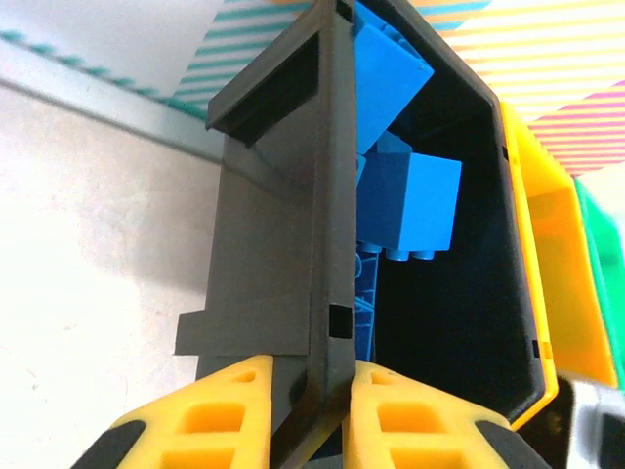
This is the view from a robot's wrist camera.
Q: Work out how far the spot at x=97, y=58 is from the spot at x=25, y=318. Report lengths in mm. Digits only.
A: 126
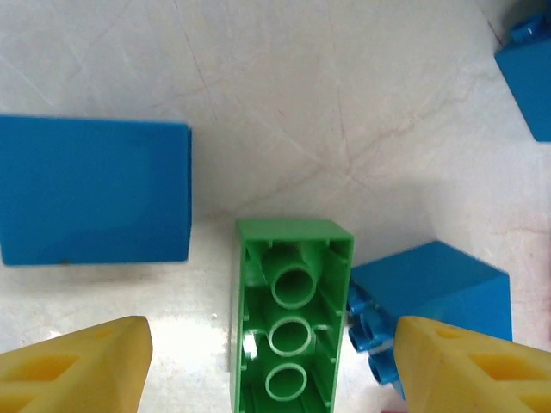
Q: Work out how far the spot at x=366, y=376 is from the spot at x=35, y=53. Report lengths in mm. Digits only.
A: 156
